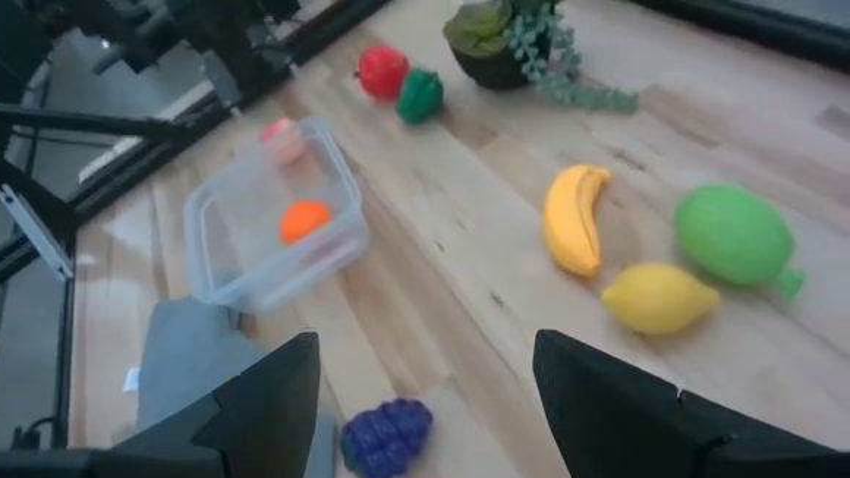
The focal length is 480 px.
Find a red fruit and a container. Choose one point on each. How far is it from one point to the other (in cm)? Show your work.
Red fruit: at (383, 63), depth ~ 53.1 cm
Container: at (252, 271), depth ~ 38.9 cm
Offset in the image plane ~ 25.5 cm
Depth offset = 53.1 - 38.9 = 14.2 cm
Distance = sqrt(offset in the image plane**2 + depth offset**2) = sqrt(25.5**2 + 14.2**2) = 29.2 cm
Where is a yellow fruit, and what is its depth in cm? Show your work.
Position in the image: (655, 298)
Edges: (639, 330), (678, 269)
Apparent span = sqrt((678 - 639)**2 + (330 - 269)**2) = 72 px
True span ~ 4.2 cm
Distance = focal length * true span / apparent span = 480 * 4.2 / 72 = 28.0 cm
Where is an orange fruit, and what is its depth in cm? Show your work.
Position in the image: (308, 214)
Edges: (280, 233), (323, 205)
Apparent span = sqrt((323 - 280)**2 + (233 - 205)**2) = 51 px
True span ~ 4.9 cm
Distance = focal length * true span / apparent span = 480 * 4.9 / 51 = 46.1 cm
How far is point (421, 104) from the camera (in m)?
0.494
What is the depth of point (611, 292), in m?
0.297
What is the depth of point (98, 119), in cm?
64.6
